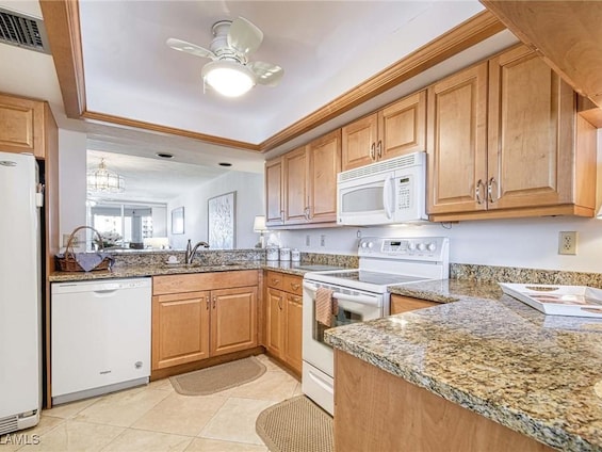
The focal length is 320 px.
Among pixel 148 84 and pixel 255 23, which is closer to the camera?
pixel 255 23

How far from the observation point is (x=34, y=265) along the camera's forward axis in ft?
6.40

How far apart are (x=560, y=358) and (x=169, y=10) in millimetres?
2220

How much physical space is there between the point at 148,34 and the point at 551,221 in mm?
2538

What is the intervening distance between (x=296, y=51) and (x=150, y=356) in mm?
2537

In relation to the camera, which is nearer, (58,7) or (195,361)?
(58,7)

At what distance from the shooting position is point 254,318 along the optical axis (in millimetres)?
3042

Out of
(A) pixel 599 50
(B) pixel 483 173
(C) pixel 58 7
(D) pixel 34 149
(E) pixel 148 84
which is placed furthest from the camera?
(E) pixel 148 84

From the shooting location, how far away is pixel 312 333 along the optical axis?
7.45 ft

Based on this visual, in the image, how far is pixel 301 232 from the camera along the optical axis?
3.63m

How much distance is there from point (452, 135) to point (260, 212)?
368cm

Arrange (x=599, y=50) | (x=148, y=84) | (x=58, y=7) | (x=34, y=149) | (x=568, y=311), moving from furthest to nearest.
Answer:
(x=148, y=84) → (x=34, y=149) → (x=58, y=7) → (x=568, y=311) → (x=599, y=50)

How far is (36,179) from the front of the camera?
6.87ft

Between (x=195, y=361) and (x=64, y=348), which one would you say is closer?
(x=64, y=348)

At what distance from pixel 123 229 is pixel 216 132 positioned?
823 cm

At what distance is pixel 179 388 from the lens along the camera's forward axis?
246cm

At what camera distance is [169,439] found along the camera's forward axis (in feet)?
6.07

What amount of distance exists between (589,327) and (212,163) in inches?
151

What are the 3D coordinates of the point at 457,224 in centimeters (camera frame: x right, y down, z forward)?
(104, -1, 207)

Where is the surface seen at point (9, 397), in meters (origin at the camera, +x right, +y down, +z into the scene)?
(-1.72, 1.01, 1.89)

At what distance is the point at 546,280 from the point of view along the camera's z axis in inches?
64.0

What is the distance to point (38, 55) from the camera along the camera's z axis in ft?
5.56

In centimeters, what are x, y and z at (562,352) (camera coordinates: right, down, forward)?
(62, 30, 74)
